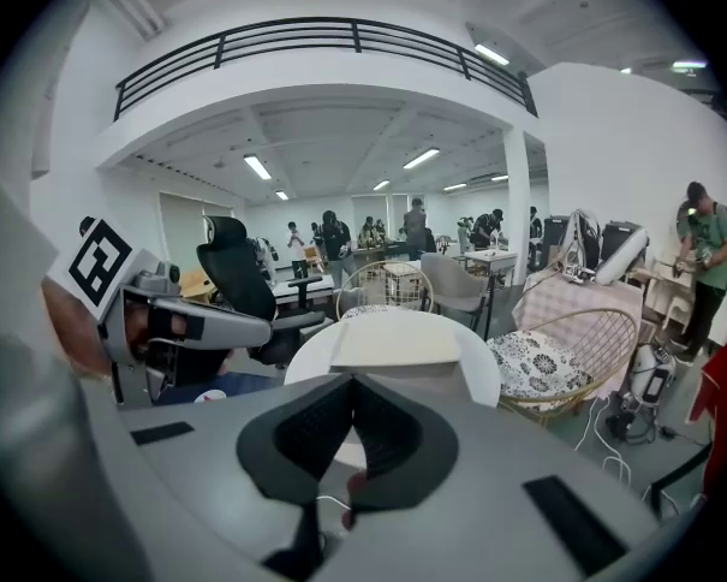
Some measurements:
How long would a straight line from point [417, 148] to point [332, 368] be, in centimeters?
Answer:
Around 431.6cm.
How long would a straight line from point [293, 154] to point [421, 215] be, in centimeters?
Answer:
Around 272.2cm.
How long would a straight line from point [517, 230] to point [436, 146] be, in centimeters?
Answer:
Around 228.7cm.
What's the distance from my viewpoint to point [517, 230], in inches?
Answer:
Around 84.0in.
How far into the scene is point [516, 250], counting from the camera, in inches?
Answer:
Around 88.2in.
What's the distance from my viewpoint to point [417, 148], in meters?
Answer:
Around 3.107m.
